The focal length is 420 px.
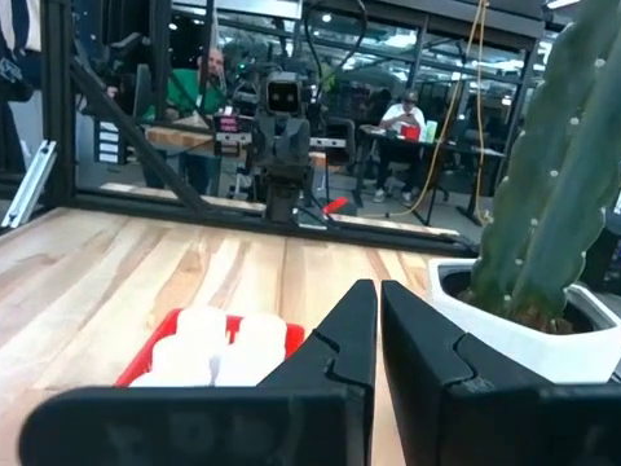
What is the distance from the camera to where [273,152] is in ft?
1.784

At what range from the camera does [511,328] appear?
238 mm

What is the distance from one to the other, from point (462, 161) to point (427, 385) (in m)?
5.202

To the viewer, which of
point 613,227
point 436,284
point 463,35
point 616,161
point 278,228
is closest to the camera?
point 616,161

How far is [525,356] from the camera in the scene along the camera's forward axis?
0.772 feet

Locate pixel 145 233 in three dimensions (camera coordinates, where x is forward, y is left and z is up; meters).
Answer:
(0.675, 0.254, -0.001)

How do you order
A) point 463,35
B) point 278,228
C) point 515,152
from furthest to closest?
point 463,35 → point 278,228 → point 515,152

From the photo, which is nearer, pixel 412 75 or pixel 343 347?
pixel 343 347

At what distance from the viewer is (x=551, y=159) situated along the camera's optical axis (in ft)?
0.775

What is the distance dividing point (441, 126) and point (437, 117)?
178 millimetres

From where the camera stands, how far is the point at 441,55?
469.7cm

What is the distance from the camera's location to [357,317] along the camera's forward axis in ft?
0.265

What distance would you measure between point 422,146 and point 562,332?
4.693m

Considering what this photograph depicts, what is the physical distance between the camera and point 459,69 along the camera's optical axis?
473.9 cm

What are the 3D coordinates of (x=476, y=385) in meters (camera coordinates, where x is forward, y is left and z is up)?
(0.056, -0.023, -0.021)

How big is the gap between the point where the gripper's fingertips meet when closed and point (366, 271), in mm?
555

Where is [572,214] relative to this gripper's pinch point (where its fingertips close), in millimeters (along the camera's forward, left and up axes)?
(132, -138, 29)

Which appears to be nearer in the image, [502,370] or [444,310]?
[502,370]

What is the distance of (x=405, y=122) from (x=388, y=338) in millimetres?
4786

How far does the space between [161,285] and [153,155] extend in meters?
0.279

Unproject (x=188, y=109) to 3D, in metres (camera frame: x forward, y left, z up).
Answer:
(2.265, 0.638, 0.650)

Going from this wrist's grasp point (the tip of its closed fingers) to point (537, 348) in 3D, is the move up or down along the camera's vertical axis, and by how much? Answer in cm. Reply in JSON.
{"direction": "down", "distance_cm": 4.9}

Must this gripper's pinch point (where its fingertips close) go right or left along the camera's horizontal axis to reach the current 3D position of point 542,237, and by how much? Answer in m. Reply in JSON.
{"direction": "right", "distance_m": 0.124}

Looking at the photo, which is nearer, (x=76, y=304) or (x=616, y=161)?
(x=616, y=161)

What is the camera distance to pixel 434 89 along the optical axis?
15.702 ft

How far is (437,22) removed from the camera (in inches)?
181.86

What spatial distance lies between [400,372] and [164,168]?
69.8 centimetres
